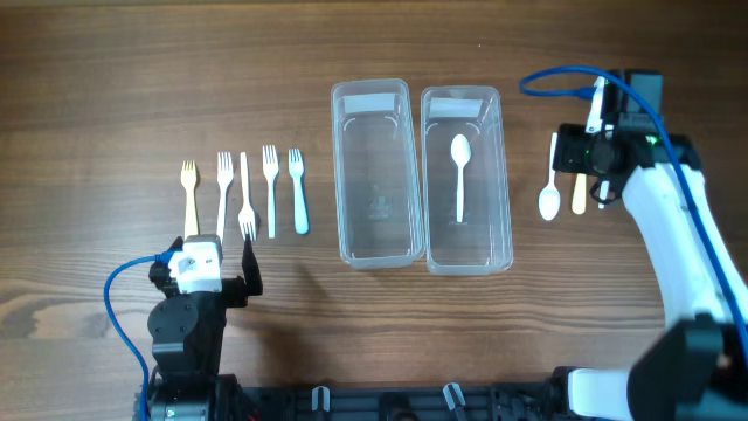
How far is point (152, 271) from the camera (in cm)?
70.6
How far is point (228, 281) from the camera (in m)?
0.70
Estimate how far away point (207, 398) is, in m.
0.61
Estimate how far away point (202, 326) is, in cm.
61.3
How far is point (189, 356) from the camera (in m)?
0.59
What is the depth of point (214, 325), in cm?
67.8
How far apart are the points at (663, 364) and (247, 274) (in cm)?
51.0
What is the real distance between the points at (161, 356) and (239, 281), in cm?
15.3
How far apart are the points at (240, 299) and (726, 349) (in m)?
0.56
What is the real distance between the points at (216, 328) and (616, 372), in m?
0.47
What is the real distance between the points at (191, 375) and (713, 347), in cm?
52.7
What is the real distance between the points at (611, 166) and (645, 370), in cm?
21.6
